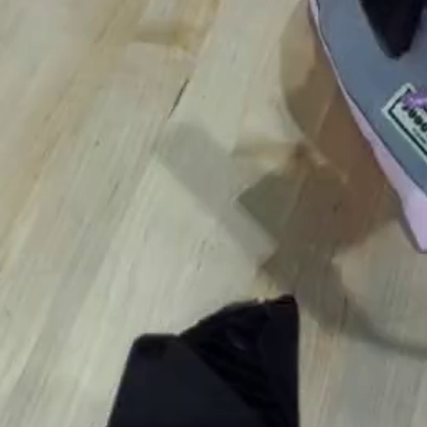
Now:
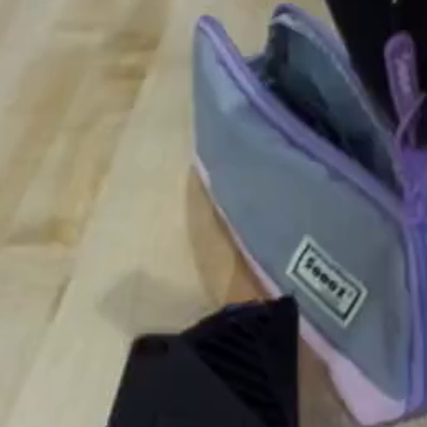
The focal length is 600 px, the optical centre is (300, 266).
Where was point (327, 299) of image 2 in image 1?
[417, 138]
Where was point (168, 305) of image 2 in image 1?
[271, 121]
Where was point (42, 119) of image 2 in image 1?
out of view
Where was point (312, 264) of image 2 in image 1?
[409, 107]
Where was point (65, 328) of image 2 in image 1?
[181, 124]
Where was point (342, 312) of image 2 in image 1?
out of view
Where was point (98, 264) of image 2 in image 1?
[213, 73]
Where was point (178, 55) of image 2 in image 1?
out of view
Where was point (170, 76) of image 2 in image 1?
out of view
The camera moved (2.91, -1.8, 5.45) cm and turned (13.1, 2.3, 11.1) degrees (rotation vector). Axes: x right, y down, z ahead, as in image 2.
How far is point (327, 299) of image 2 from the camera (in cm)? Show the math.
In image 1: (417, 138)
Lens distortion: small
Without the rotation = (417, 138) rotated by (-13.1, -2.3, -11.1) degrees = (377, 260)
Disparity in x = 377 - 327 = 50 px
Pixels from centre = 377 - 300 = 77 px
Depth = (focal length * move right - pixels from centre * move ahead) / disparity = (600 * 2.91 - 77 * 5.45) / 50 = (1746 - 419.65) / 50 = 1326.35 / 50 = 26.5 cm
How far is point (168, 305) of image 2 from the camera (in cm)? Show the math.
In image 1: (271, 121)
Lens distortion: small
Without the rotation = (271, 121) rotated by (-13.1, -2.3, -11.1) degrees = (234, 270)
Disparity in x = 234 - 168 = 66 px
Pixels from centre = 234 - 300 = -66 px
Depth = (focal length * move right - pixels from centre * move ahead) / disparity = (600 * 2.91 - (-66) * 5.45) / 66 = (1746 - (-359.7)) / 66 = 2105.7 / 66 = 31.9 cm
